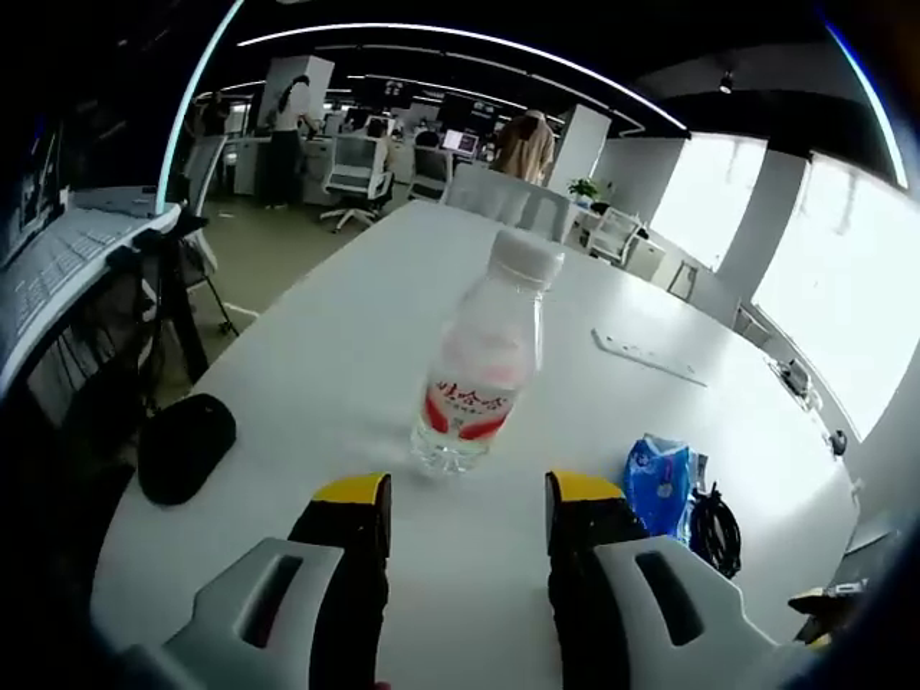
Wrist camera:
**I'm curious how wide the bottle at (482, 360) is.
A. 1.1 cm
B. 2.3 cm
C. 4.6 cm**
C

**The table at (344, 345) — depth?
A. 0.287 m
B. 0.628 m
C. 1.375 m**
A

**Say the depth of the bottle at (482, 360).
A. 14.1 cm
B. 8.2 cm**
A

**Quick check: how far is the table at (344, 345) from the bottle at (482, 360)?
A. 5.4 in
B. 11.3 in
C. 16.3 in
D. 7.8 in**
D

